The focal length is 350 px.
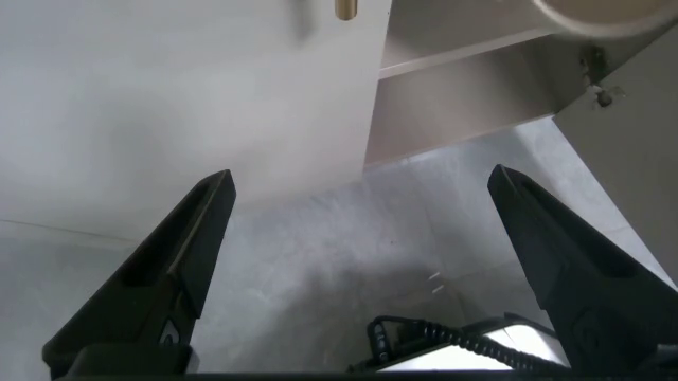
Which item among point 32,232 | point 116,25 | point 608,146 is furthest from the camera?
point 608,146

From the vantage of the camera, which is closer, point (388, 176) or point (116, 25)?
point (116, 25)

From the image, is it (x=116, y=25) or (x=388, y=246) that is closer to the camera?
(x=116, y=25)

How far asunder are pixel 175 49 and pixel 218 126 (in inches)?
3.90

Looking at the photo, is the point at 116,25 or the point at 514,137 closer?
the point at 116,25

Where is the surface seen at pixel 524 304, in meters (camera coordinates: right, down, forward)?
(0.359, 0.210, 0.656)

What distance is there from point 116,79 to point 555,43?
24.92 inches

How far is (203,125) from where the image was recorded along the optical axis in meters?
0.269

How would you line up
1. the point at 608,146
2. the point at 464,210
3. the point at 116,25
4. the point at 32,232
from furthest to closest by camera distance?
the point at 464,210, the point at 608,146, the point at 32,232, the point at 116,25

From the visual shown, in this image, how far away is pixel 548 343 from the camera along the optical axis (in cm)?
43.4

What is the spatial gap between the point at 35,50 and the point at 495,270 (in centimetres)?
70.9

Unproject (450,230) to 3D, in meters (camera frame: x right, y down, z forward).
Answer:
(0.223, 0.070, 0.682)

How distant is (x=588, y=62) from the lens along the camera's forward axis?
0.507m

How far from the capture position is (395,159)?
59.1 cm

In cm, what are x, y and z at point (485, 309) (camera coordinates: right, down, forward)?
(28.2, 21.9, 65.4)

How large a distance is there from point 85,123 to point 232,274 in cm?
49.3

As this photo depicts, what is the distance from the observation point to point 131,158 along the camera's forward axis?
0.280m

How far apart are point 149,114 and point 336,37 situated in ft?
0.440

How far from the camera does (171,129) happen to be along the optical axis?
0.258 meters

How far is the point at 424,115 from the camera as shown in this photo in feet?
1.968

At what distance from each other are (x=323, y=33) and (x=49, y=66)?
0.466ft

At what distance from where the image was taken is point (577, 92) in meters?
0.543

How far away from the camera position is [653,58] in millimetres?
423
